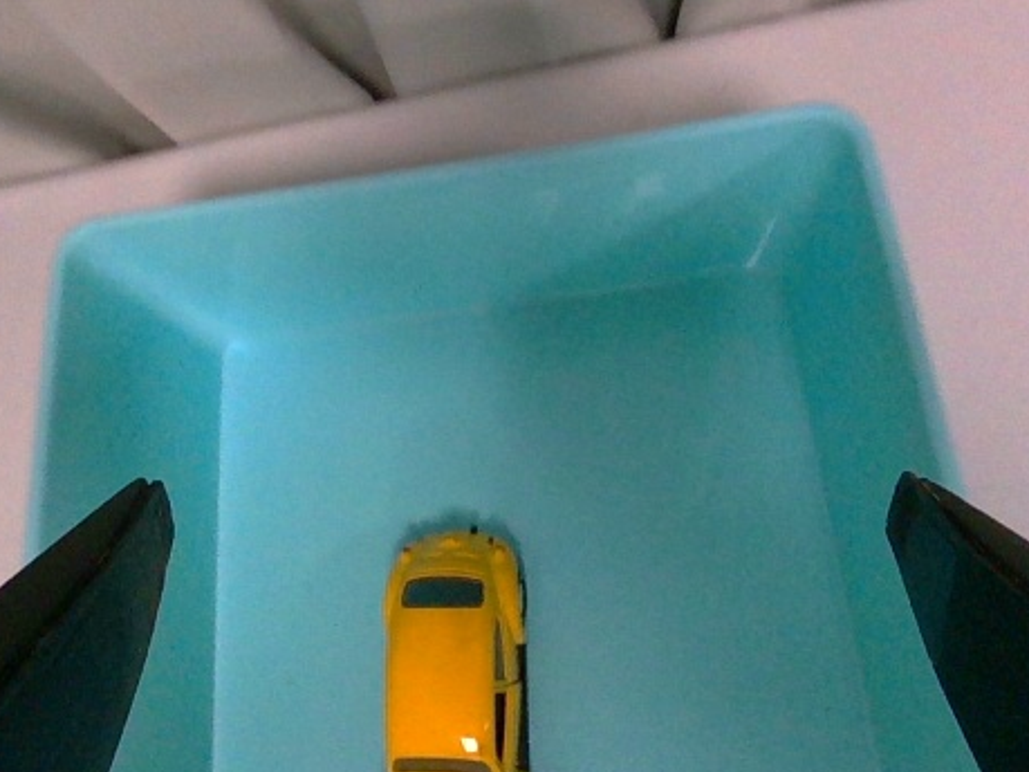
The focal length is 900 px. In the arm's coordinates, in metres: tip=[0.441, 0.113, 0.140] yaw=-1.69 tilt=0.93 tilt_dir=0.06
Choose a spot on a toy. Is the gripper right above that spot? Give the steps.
Toy: at (456, 674)
Where the gripper would land: (599, 605)
Offset right in the picture ≈ -0.043 m
Offset up in the picture ≈ -0.022 m
Picture right, in the arm's axes = (cos(yaw), sin(yaw)) = (cos(-1.69), sin(-1.69)) = (-0.119, -0.993)
Picture up, in the arm's axes = (-sin(yaw), cos(yaw)) = (0.993, -0.119)
Move = offset right × picture right + offset up × picture up = -0.043 × (-0.119, -0.993) + (-0.022) × (0.993, -0.119) = (-0.017, 0.045) m
New position = tip + move = (0.441, 0.113) + (-0.017, 0.045) = (0.424, 0.158) m
Distance to move = √((-0.017)² + 0.045²) = 0.048 m
Lined up (within 0.02 m)? 0.048 ≥ 0.02, so no
